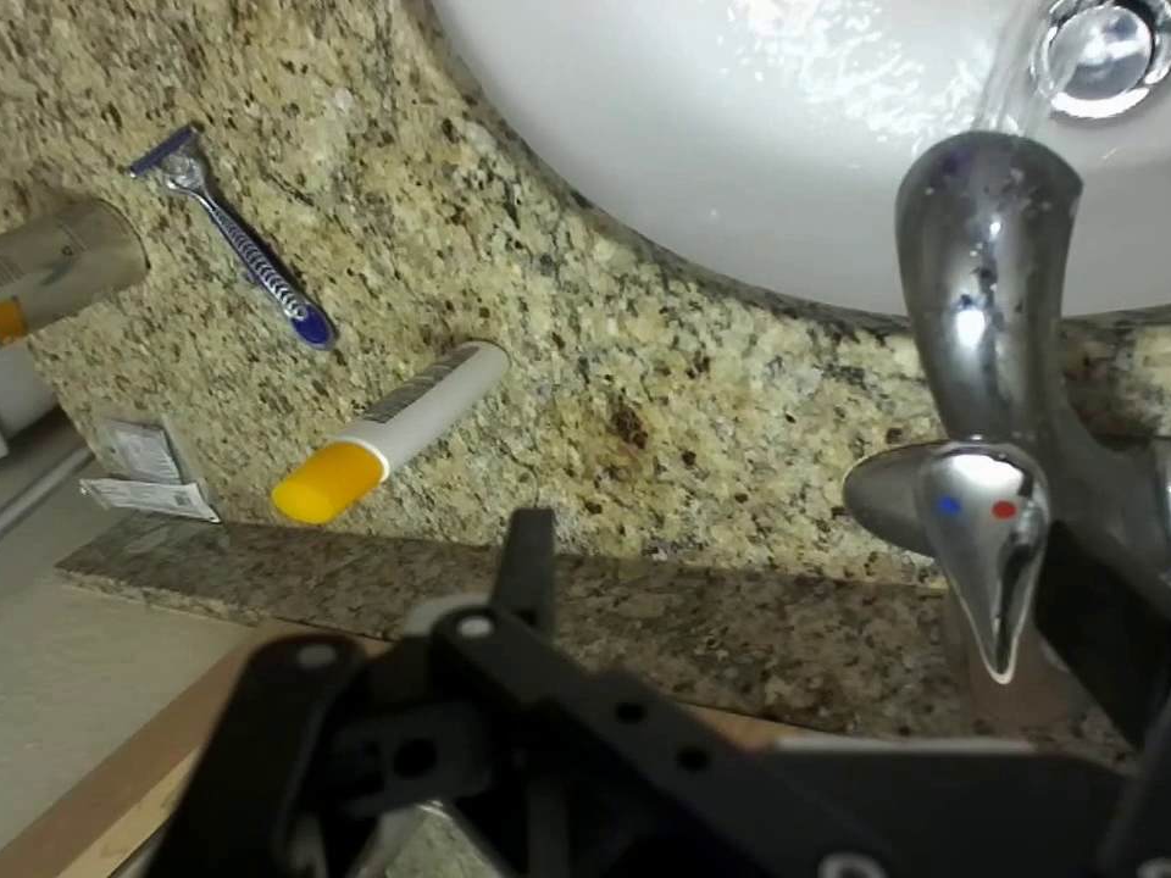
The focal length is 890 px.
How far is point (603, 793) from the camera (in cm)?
8.6
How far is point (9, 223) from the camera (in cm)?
59.6
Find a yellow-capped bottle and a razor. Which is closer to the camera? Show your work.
Yellow-capped bottle: pixel (393, 424), depth ≈ 35.6 cm
Razor: pixel (243, 237), depth ≈ 45.2 cm
Depths: 35.6 < 45.2
Answer: yellow-capped bottle
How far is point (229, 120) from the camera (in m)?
0.42
